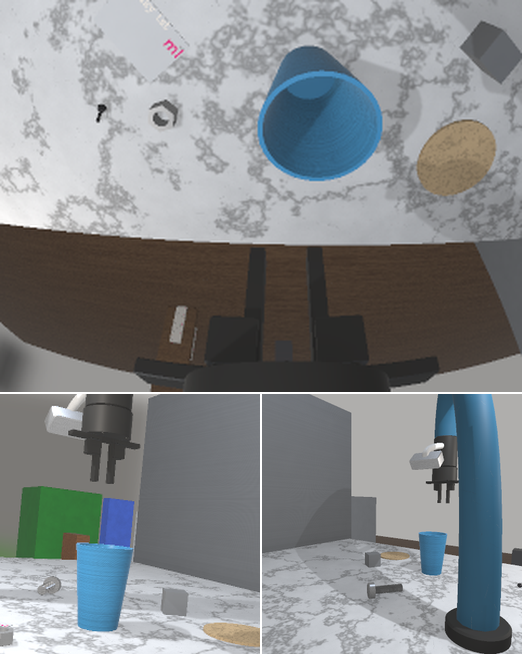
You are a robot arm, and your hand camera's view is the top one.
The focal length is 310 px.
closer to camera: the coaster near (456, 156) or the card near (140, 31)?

The card is the nearer one.

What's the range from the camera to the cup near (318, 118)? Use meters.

Its depth is about 0.245 m.

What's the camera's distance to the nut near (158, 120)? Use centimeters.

About 28.9 cm.

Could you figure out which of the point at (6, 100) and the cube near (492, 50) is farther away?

The more distant is the point at (6, 100).

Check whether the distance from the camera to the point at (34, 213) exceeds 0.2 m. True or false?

true

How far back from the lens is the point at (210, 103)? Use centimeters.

28.2 cm.

